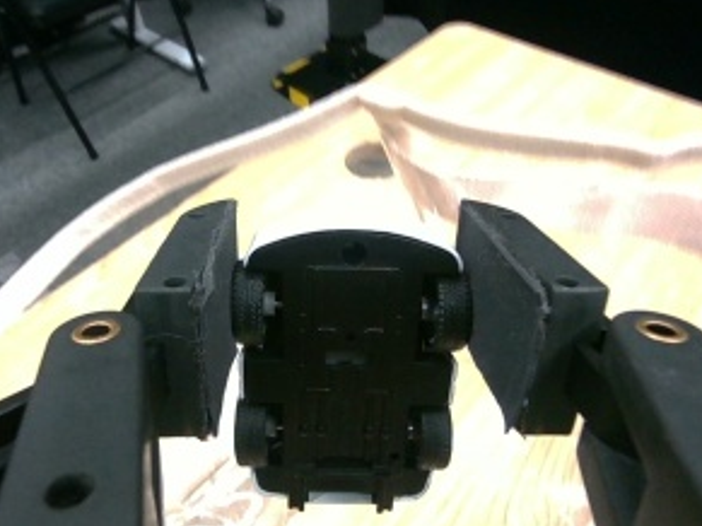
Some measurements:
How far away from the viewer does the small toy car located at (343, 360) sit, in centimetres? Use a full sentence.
The range from the camera to the small toy car located at (343, 360) is 10.5 centimetres.
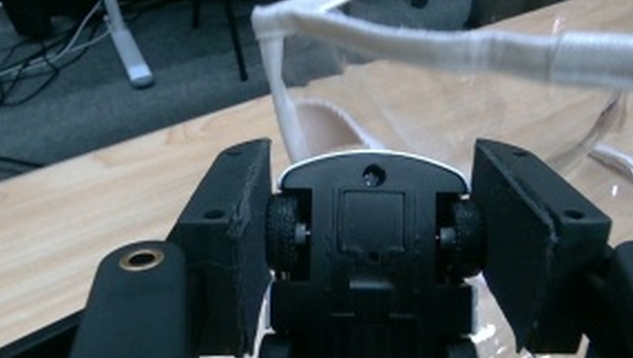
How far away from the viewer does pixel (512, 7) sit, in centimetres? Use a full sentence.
The range from the camera to pixel (512, 7) is 135.2 centimetres.
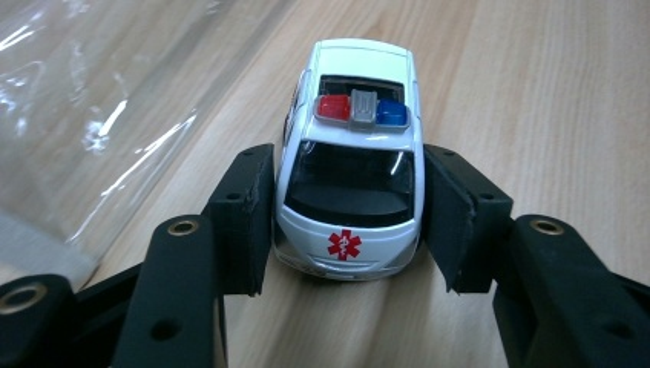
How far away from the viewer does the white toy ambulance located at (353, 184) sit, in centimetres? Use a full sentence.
The range from the camera to the white toy ambulance located at (353, 184) is 8.8 centimetres.
